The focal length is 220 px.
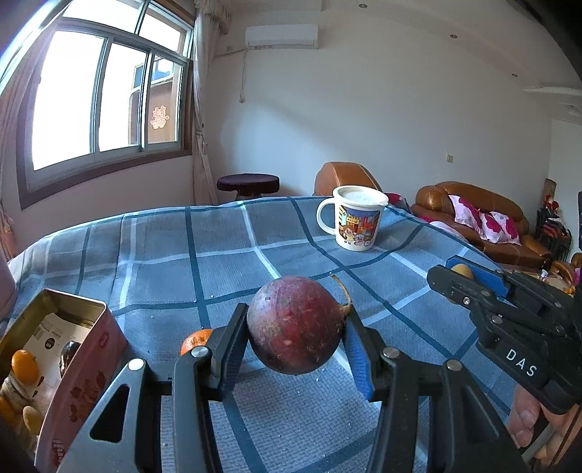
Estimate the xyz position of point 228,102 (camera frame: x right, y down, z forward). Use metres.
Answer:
(-0.738, -1.692, 2.059)

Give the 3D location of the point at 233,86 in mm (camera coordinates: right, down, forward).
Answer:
(-678, -1870, 1967)

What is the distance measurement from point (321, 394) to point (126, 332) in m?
0.204

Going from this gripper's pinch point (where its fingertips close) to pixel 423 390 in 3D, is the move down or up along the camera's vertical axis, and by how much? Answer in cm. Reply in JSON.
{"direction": "down", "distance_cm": 1.7}

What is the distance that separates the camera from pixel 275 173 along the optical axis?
2425 mm

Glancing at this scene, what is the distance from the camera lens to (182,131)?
186.3 cm

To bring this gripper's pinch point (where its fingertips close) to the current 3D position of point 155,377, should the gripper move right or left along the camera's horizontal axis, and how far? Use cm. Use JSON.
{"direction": "left", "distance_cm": 5.1}

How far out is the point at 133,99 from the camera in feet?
3.599

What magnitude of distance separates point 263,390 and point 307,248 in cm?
26.3

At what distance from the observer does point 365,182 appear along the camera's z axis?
1.259 metres

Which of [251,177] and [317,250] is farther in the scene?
[251,177]

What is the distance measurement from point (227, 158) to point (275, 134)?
62.5 cm

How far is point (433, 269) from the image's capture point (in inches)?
5.31

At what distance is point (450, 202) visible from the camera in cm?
189.9

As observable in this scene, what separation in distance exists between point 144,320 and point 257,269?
0.548 ft

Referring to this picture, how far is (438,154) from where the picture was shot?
209.6cm

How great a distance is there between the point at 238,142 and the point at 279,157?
51.0 cm

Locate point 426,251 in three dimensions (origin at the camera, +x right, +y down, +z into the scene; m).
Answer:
(0.229, 0.001, 0.336)

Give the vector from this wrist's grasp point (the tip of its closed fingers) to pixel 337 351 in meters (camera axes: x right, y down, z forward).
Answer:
(0.041, 0.058, 0.059)

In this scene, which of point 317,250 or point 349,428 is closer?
point 349,428

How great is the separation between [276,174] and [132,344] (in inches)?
96.64

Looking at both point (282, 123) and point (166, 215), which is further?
point (282, 123)

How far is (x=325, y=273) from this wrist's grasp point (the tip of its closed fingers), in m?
0.191

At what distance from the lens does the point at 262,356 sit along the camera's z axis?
0.093 meters

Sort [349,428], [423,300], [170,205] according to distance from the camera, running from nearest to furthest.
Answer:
[349,428] → [423,300] → [170,205]

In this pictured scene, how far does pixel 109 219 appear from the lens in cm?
30.8

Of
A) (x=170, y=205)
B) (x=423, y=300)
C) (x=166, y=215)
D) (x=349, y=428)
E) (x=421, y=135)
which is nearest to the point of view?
(x=349, y=428)
